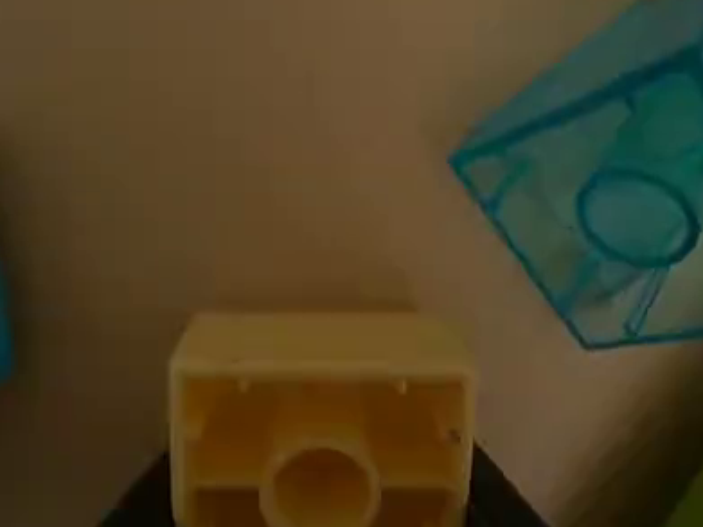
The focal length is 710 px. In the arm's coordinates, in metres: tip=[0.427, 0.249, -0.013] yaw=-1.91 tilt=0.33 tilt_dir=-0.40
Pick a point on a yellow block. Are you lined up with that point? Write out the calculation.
Yellow block: at (320, 481)
Spot straight below the gripper: (321, 482)
Offset right in the image ≈ 0.000 m
Offset up in the image ≈ 0.009 m
Image right, in the arm's axes = (cos(yaw), sin(yaw)) = (cos(-1.91), sin(-1.91)) = (-0.333, -0.943)
Image up, in the arm's axes = (-sin(yaw), cos(yaw)) = (0.943, -0.333)
Move = offset right * image right + offset up * image up = 0.000 * (-0.333, -0.943) + 0.009 * (0.943, -0.333) = (0.008, -0.003) m
Goal = tip + move = (0.427, 0.249) + (0.008, -0.003) = (0.435, 0.246) m
Distance to move = sqrt(0.008^2 + (-0.003)^2) = 0.009 m
Lined up (within 0.02 m)? 0.009 < 0.02, so yes
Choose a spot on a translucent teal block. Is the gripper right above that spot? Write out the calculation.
Translucent teal block: at (680, 175)
Spot straight below the gripper: (321, 482)
Offset right in the image ≈ 0.040 m
Offset up in the image ≈ 0.042 m
Image right, in the arm's axes = (cos(yaw), sin(yaw)) = (cos(-1.91), sin(-1.91)) = (-0.333, -0.943)
Image up, in the arm's axes = (-sin(yaw), cos(yaw)) = (0.943, -0.333)
Move = offset right * image right + offset up * image up = 0.040 * (-0.333, -0.943) + 0.042 * (0.943, -0.333) = (0.026, -0.052) m
Goal = tip + move = (0.427, 0.249) + (0.026, -0.052) = (0.453, 0.197) m
Distance to move = sqrt(0.026^2 + (-0.052)^2) = 0.058 m
Lined up (within 0.02 m)? 0.058 >= 0.02, so no
